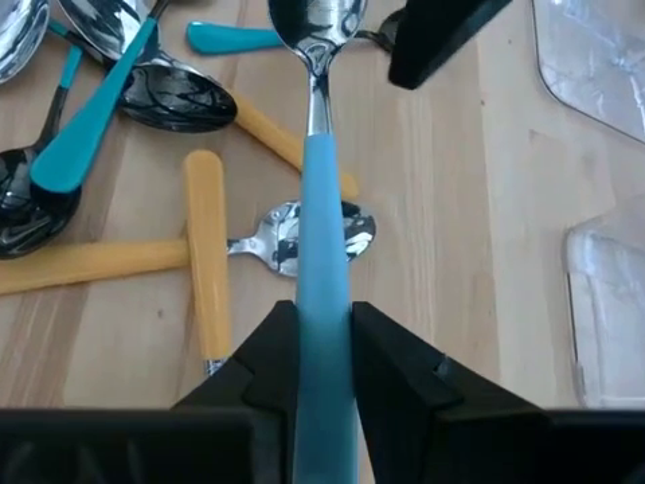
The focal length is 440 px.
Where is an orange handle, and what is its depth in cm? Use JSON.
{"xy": [203, 167], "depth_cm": 20.3}
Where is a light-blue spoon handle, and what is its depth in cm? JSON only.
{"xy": [215, 39], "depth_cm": 24.7}
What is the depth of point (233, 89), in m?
0.245
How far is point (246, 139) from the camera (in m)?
0.239
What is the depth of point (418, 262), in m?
0.259
